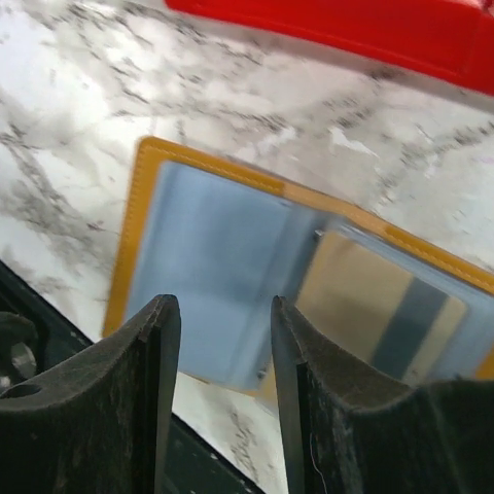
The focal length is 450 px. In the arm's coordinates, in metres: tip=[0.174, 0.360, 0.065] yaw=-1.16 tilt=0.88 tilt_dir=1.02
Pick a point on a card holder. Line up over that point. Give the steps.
Card holder: pixel (238, 237)
Where the gripper would land: (278, 282)
Offset right in the picture ~ -0.014 m
Offset up in the picture ~ 0.019 m
Picture right, in the arm's axes = (cos(yaw), sin(yaw)) = (cos(-1.16), sin(-1.16)) = (0.399, -0.917)
Picture up, in the arm's axes = (-sin(yaw), cos(yaw)) = (0.917, 0.399)
Move = offset right * picture right + offset up * picture up = -0.014 * (0.399, -0.917) + 0.019 * (0.917, 0.399) = (0.012, 0.020) m
Target = tip + move = (0.174, 0.360) + (0.012, 0.020) = (0.186, 0.380) m
Length of the move = sqrt(0.012**2 + 0.020**2) = 0.023 m
Lined up before moving (within 0.02 m)? 0.023 >= 0.02, so no
